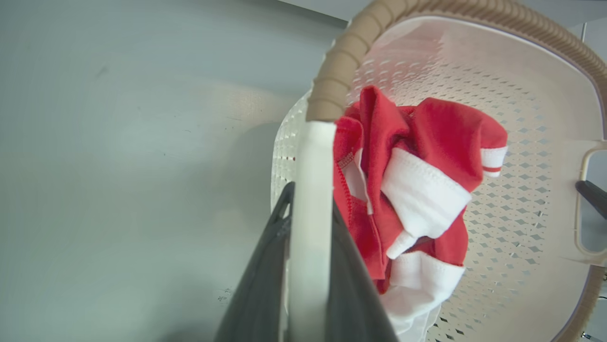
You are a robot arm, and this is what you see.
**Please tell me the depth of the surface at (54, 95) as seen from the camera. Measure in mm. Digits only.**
246

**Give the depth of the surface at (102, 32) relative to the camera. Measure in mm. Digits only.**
255

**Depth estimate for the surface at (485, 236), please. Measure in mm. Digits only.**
244

